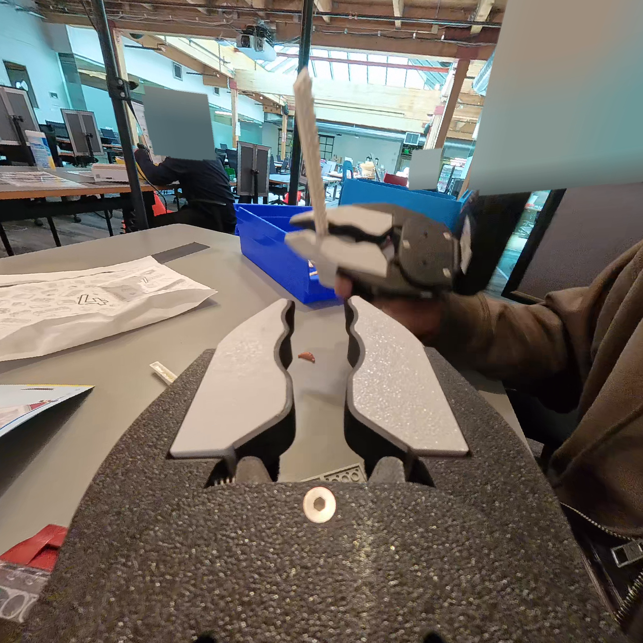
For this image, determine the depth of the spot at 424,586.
0.041m
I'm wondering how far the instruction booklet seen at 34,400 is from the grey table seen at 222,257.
0.417m
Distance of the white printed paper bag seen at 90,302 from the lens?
0.346m
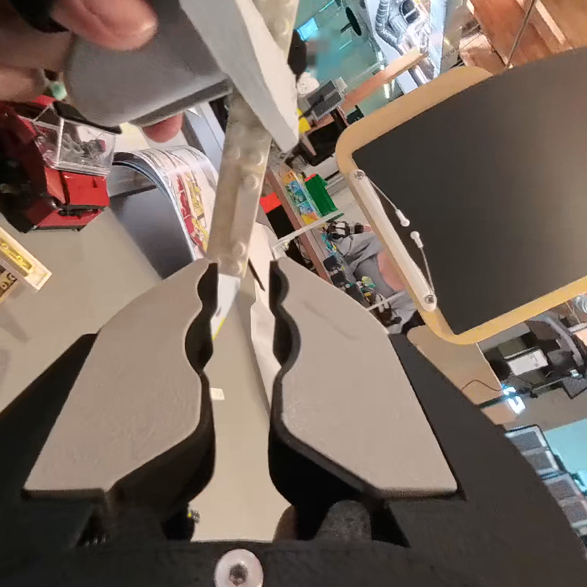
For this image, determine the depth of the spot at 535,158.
0.592m
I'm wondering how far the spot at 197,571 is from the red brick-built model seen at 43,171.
0.209m
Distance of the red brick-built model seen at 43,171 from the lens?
0.195m
